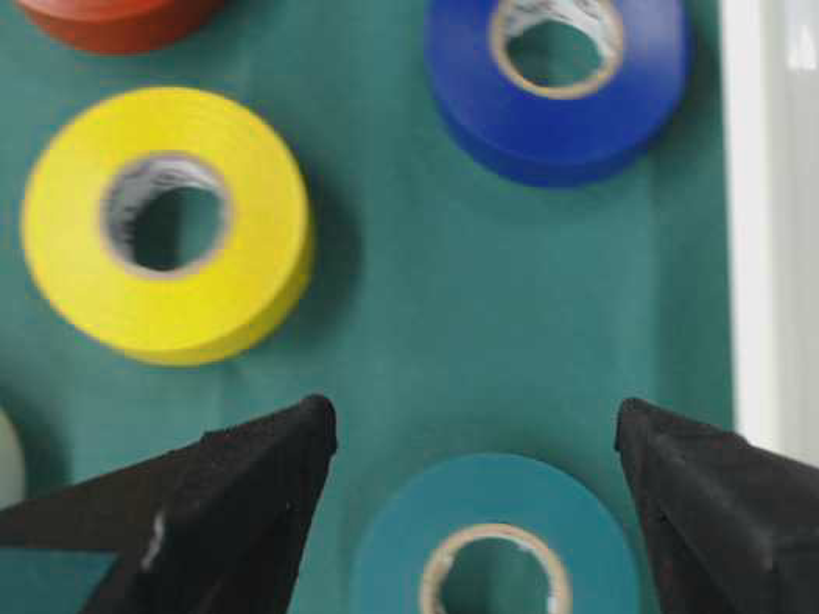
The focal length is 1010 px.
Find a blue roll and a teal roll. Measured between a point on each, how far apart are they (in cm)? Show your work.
Blue roll: pixel (654, 95), depth ≈ 28.0 cm
Teal roll: pixel (390, 577), depth ≈ 25.7 cm
Difference in the image plane ≈ 14.7 cm
Depth difference = 28.0 − 25.7 = 2.3 cm
Distance = √(difference in the image plane² + depth difference²) = √(14.7² + 2.3²) = 14.9 cm
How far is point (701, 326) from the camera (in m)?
0.286
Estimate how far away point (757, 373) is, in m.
0.237
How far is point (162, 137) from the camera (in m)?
0.275
